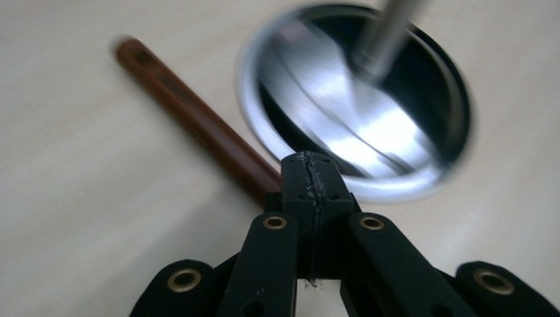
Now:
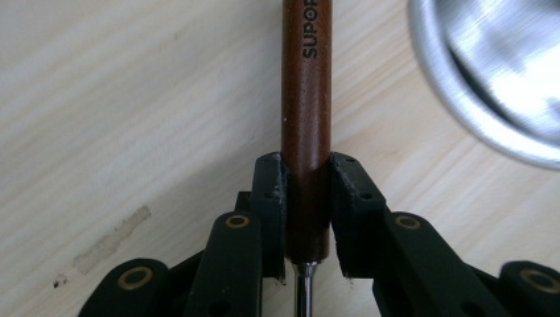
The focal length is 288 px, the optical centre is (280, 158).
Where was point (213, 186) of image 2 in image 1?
[37, 238]
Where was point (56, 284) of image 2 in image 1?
out of view
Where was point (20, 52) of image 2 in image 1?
out of view
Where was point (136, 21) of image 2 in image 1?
out of view
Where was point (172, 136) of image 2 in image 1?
[4, 192]
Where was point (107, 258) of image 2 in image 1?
out of view
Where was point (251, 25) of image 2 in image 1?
[103, 99]
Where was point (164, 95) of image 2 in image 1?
[6, 156]
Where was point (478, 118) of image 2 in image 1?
hidden
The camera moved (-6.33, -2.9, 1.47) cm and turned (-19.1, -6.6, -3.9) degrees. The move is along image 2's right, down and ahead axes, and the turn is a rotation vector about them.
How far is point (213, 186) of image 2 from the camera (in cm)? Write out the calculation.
In image 1: (37, 238)
Lens distortion: small
Without the rotation = (37, 238) rotated by (19.1, 6.6, 3.9) degrees = (93, 124)
Parallax in x = 93 - 213 = -120 px
Pixels from centre = 93 - 280 = -187 px
Depth = (focal length · move right - pixels from centre · move ahead) / parallax = (288 · (-6.33) - (-187) · 1.47) / (-120) = (-1823.04 - (-274.89)) / (-120) = -1548.15 / (-120) = 12.9 cm
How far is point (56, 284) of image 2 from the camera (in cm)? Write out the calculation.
In image 1: out of view, so can't triangulate
Depth by eye ≈ 12.2 cm
